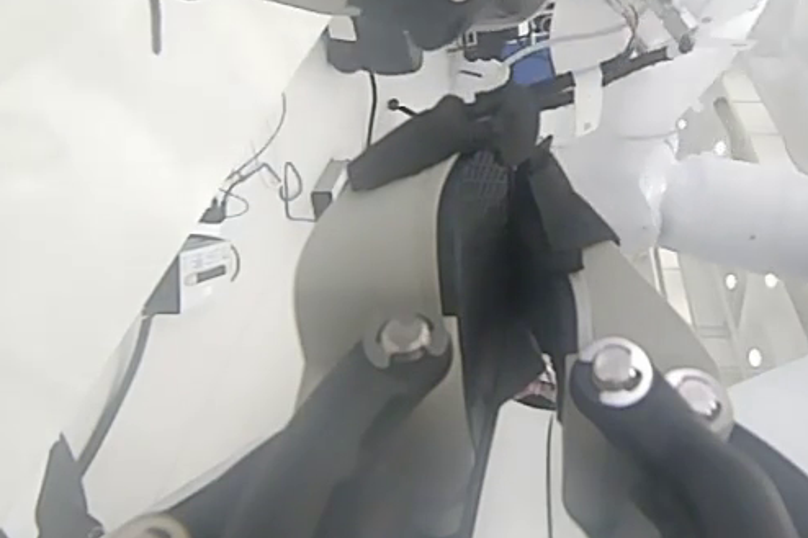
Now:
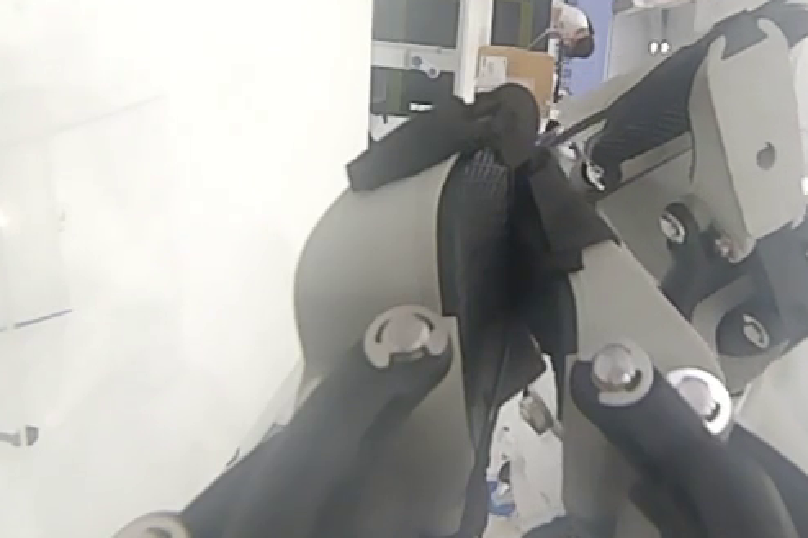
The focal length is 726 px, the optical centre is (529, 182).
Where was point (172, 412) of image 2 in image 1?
[133, 132]
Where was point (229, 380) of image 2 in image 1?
[200, 102]
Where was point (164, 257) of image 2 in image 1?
out of view
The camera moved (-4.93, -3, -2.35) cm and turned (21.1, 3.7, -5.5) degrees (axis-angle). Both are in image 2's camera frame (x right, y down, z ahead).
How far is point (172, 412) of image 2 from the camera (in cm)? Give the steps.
In image 1: (133, 132)
Lens distortion: small
With the camera's turn undone = (133, 132) rotated by (-21.1, -3.7, 5.5) degrees = (48, 365)
Shift in x = 48 - 172 = -124 px
Pixels from centre = 48 - 529 = -481 px
Depth = (focal length · move right - pixels from centre · move ahead) / shift = (726 · (-4.93) - (-481) · (-2.35)) / (-124) = (-3579.18 - 1130.35) / (-124) = -4709.53 / (-124) = 38.0 cm
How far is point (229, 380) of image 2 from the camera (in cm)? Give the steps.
In image 1: (200, 102)
Lens distortion: small
With the camera's turn undone = (200, 102) rotated by (-21.1, -3.7, 5.5) degrees = (131, 339)
Shift in x = 131 - 229 = -98 px
Pixels from centre = 131 - 529 = -398 px
Depth = (focal length · move right - pixels from centre · move ahead) / shift = (726 · (-4.93) - (-398) · (-2.35)) / (-98) = (-3579.18 - 935.3) / (-98) = -4514.48 / (-98) = 46.1 cm
